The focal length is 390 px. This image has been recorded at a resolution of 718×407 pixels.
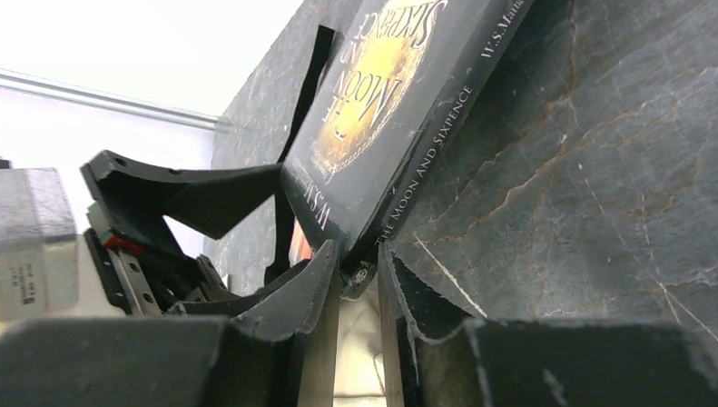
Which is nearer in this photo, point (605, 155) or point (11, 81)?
point (605, 155)

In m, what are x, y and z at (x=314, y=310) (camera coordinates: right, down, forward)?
(-0.009, 0.022, 0.082)

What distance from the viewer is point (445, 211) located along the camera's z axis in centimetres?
21.6

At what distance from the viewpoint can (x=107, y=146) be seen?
2.722 feet

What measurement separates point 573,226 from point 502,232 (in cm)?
3.4

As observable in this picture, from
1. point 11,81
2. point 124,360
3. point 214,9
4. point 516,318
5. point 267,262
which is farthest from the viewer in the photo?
point 11,81

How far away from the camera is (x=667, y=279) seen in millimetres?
124

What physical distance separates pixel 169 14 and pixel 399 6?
487 mm

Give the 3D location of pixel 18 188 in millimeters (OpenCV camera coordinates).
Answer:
(-117, -5, 135)

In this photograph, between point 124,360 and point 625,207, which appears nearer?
point 124,360

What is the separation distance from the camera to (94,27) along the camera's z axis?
588mm

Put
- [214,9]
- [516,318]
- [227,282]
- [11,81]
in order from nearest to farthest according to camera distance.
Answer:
1. [516,318]
2. [214,9]
3. [227,282]
4. [11,81]

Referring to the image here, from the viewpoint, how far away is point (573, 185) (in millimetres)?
155

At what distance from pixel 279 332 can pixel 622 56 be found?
0.156 meters

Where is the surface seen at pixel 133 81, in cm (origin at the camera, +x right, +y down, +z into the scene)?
(-43.7, -23.7, 76.2)

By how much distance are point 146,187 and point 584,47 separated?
231 millimetres

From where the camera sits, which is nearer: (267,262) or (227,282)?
(267,262)

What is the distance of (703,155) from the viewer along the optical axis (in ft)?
0.394

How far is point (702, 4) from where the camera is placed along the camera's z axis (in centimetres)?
12.5

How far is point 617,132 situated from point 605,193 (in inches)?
0.91

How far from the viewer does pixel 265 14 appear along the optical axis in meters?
0.532

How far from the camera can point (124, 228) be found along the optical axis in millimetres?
195
